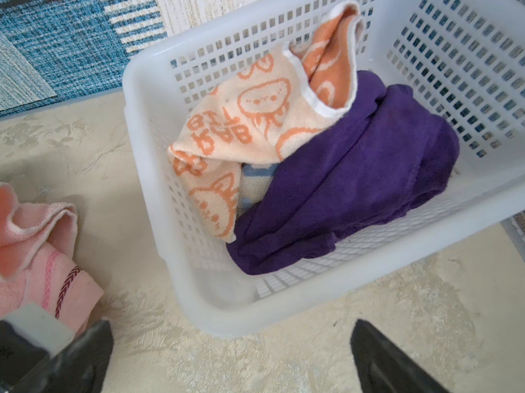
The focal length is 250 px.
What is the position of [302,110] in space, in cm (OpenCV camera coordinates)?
(2.5, -5.5, 17.2)

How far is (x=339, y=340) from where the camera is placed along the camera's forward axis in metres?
0.239

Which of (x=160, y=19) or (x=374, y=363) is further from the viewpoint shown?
(x=160, y=19)

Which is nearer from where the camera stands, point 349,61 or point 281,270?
point 349,61

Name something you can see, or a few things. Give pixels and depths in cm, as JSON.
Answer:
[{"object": "purple towel", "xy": [359, 173], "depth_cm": 21.5}, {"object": "white basket", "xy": [134, 142], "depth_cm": 19.9}, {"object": "orange towel", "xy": [250, 111], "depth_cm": 21.4}, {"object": "blue-and-cream towel", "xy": [259, 180], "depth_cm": 23.3}]

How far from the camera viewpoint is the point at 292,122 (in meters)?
0.179

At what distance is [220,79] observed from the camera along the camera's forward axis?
0.949 feet

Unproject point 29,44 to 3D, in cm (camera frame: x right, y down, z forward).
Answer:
(-32.9, -20.2, 31.0)

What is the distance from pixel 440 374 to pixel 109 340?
270mm

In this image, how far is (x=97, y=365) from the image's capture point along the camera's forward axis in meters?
0.079

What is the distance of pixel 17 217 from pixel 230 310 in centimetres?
26.6

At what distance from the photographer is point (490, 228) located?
281 millimetres

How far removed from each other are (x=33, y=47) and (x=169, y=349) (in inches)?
16.62

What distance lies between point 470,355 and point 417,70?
0.286 meters

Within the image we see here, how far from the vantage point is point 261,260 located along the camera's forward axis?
237 millimetres

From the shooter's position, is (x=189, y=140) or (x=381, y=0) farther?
(x=381, y=0)

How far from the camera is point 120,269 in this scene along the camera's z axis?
10.30 inches

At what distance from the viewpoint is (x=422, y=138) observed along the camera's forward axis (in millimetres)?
235
